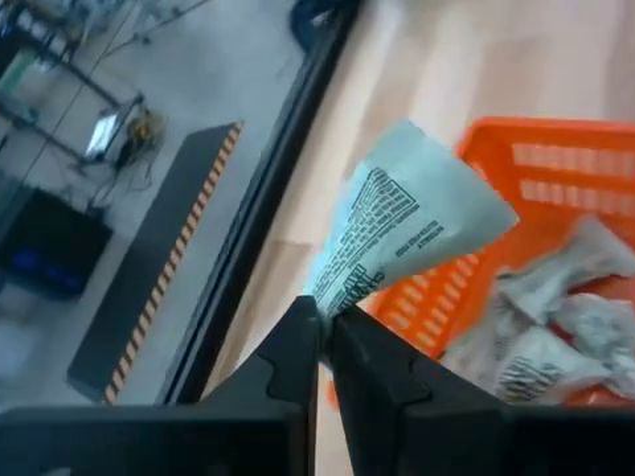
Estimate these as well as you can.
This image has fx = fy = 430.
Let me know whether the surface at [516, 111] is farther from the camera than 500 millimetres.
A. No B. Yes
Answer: A.
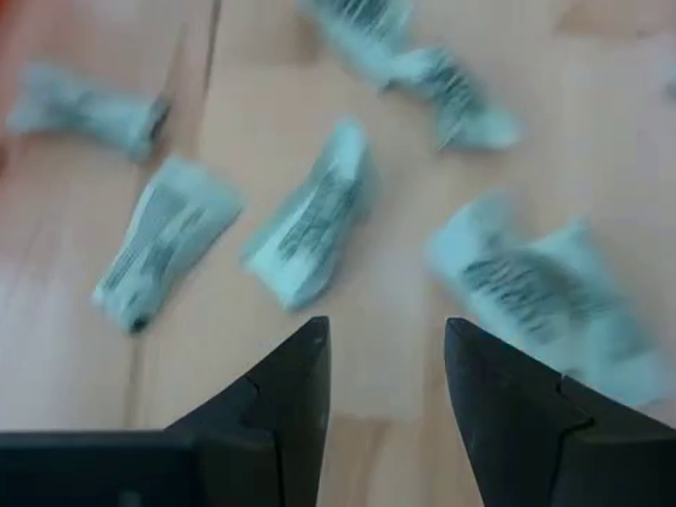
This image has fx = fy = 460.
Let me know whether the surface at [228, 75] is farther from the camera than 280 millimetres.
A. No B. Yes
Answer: A.
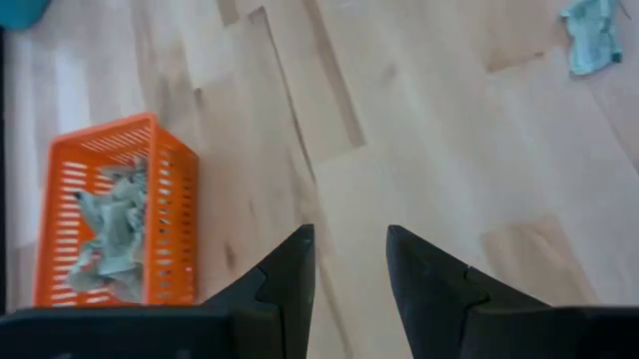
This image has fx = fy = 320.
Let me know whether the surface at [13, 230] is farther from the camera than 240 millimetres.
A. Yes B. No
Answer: A.
